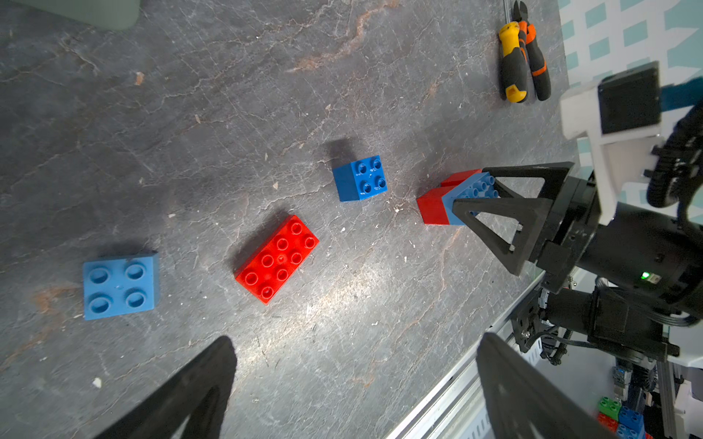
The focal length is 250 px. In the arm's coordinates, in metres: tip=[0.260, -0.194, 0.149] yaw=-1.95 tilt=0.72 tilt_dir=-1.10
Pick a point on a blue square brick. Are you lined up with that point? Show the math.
Blue square brick: at (121, 281)
Where the gripper would land if it went straight down: (279, 286)
Error right in the picture ≈ -0.096 m
Error up in the picture ≈ 0.013 m
Picture right, in the arm's axes = (cos(yaw), sin(yaw)) = (cos(-1.95), sin(-1.95)) = (-0.370, -0.929)
Picture up, in the arm's axes = (-sin(yaw), cos(yaw)) = (0.929, -0.370)
Move = error right · picture right + error up · picture up = -0.096 · (-0.370, -0.929) + 0.013 · (0.929, -0.370) = (0.048, 0.084) m
Goal = tip + move = (0.260, -0.194) + (0.048, 0.084) = (0.308, -0.110) m
Length of the move = √(0.048² + 0.084²) = 0.097 m
Lined up (within 0.02 m)? 0.097 ≥ 0.02, so no
